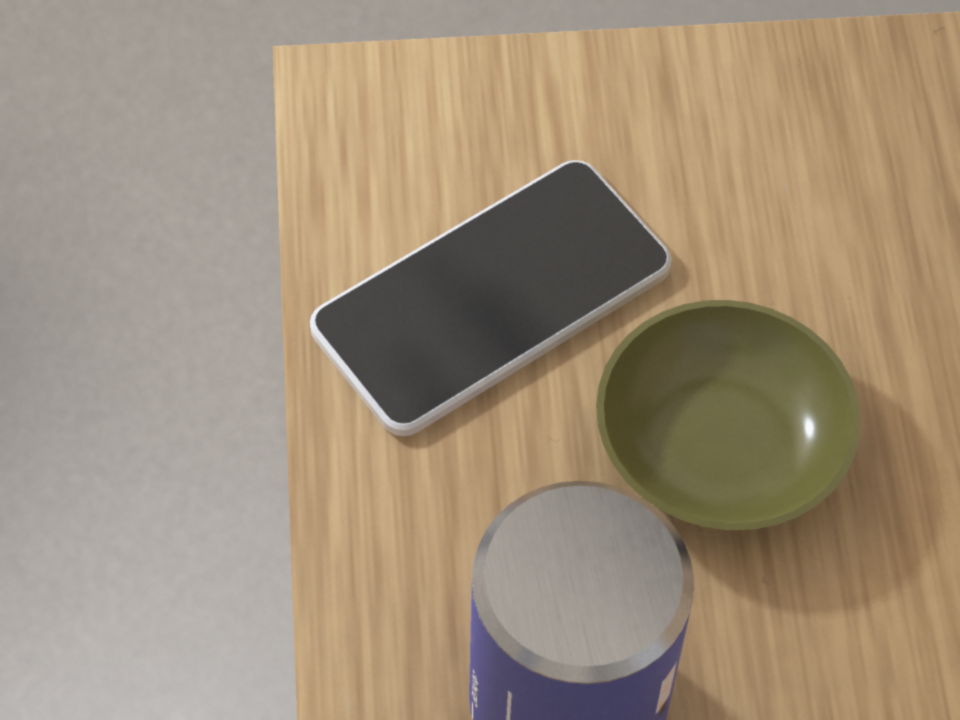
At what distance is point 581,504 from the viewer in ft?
2.515

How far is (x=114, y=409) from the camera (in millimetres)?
1905

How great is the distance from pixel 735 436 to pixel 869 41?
0.215 meters

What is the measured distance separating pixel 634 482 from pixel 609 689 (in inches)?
5.43

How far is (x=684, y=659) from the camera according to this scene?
0.857m

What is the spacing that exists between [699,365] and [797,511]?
8.4 centimetres

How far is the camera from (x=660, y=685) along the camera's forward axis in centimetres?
77.1

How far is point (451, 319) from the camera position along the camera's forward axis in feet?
3.029

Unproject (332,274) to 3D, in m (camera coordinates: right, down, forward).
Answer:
(-0.061, -0.035, 0.943)

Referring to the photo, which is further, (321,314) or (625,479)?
(321,314)

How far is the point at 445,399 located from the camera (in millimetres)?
904

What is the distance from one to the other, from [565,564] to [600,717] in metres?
0.055

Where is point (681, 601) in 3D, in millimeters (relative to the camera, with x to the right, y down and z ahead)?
(66, 80, 749)

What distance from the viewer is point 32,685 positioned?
1.778 meters

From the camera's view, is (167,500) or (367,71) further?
(167,500)

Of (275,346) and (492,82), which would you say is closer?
(492,82)

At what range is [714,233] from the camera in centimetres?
95.6
